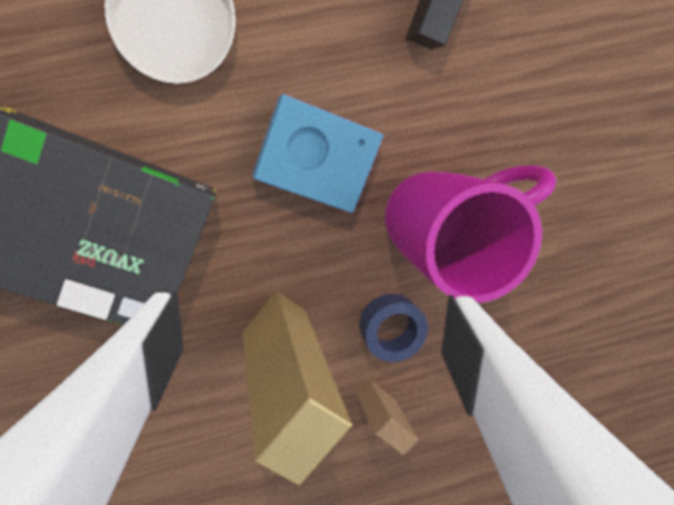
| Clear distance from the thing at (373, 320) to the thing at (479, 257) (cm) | 3.1 centimeters |
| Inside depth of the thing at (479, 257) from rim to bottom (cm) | 7.8 centimeters |
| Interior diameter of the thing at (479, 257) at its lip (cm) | 6.2 centimeters |
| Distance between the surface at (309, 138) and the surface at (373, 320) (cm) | 13.9 centimeters |
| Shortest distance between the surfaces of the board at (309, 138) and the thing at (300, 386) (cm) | 7.4 centimeters |
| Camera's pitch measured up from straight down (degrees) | 22 degrees |
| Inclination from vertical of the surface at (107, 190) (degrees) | 90 degrees |
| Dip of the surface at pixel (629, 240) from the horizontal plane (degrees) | 0 degrees |
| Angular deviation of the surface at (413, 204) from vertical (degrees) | 2 degrees |
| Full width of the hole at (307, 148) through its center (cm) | 2.8 centimeters |
